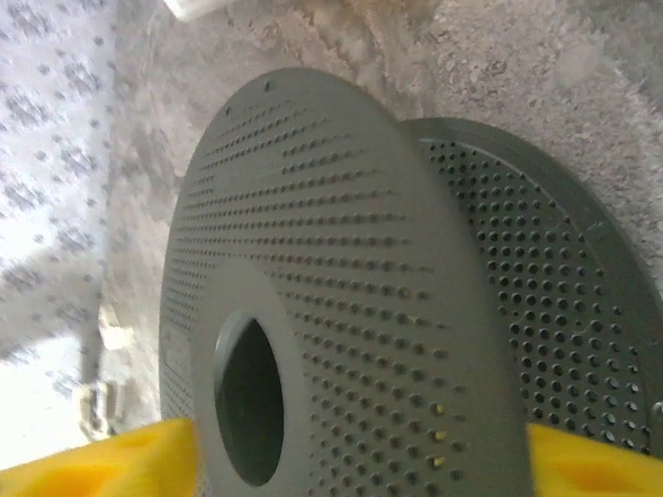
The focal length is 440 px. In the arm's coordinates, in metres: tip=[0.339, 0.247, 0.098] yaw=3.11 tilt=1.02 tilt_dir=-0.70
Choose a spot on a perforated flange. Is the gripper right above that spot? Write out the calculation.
Perforated flange: pixel (592, 343)
Going straight down, the gripper lands at: (342, 435)
Error right in the image ≈ 0.027 m
Error up in the image ≈ 0.018 m
Image right, in the arm's axes = (cos(yaw), sin(yaw)) = (cos(3.11), sin(3.11)) = (-1.000, 0.032)
Image up, in the arm's axes = (-sin(yaw), cos(yaw)) = (-0.032, -1.000)
Move = error right × image right + error up × image up = 0.027 × (-1.000, 0.032) + 0.018 × (-0.032, -1.000) = (-0.028, -0.017) m
Goal = tip + move = (0.339, 0.247) + (-0.028, -0.017) = (0.311, 0.230) m
Length of the move = √((-0.028)² + (-0.017)²) = 0.033 m
Lined up (within 0.02 m)? 0.033 ≥ 0.02, so no
